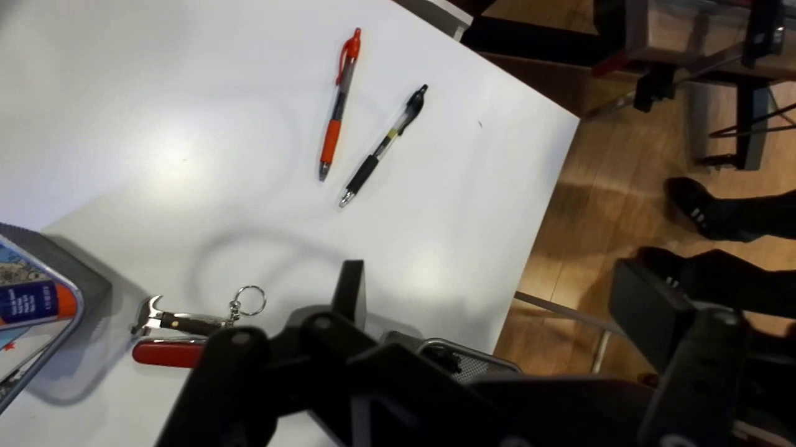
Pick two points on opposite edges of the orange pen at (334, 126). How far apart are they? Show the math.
Actual size ≈ 13.8 cm
Opposite edges: (324, 179), (353, 33)
Size in the image = √((353 - 324)² + (179 - 33)²) = 149 px
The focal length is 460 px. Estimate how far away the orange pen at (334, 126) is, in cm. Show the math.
Distance from the camera = focal length × actual size / size in the image = 460 × 13.8 / 149 = 42.6 cm
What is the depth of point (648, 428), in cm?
7.3
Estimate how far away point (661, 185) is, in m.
1.505
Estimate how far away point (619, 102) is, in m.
0.608
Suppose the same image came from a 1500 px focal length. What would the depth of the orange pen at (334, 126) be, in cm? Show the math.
Distance from the camera = focal length × actual size / size in the image = 1500 × 13.8 / 149 = 138.9 cm
